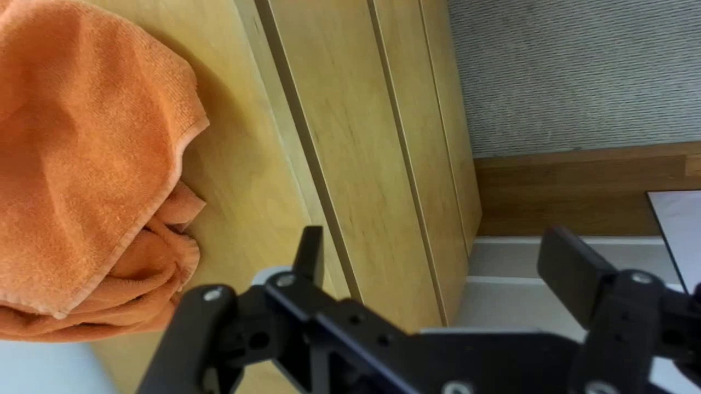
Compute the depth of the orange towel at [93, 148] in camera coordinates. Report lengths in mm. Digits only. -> 307
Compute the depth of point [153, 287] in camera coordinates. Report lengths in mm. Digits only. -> 353
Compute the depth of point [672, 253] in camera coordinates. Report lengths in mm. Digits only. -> 766
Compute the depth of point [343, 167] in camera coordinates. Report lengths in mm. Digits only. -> 401
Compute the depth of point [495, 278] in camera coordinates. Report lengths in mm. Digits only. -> 994
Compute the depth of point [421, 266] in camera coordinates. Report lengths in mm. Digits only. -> 597
